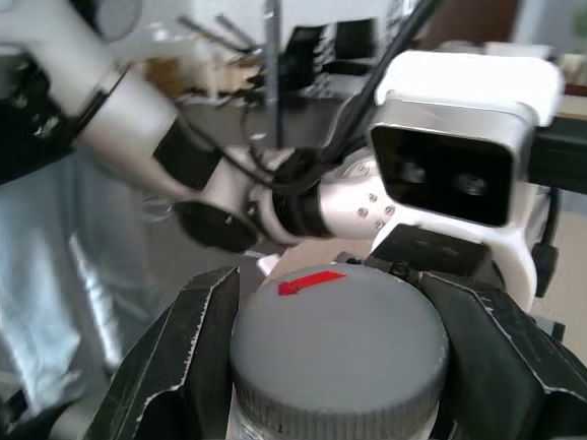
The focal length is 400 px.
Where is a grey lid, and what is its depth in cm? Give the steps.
Pixel: (335, 344)
Edges: (232, 356), (447, 356)
Size in pixels = 447 − 232 = 215 px
Physical size ≈ 4.2 cm
Depth = focal length × physical size / size in pixels = 400 × 4.2 / 215 = 7.8 cm
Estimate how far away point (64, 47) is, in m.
0.234
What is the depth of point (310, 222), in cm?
27.1
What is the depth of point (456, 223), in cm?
13.1
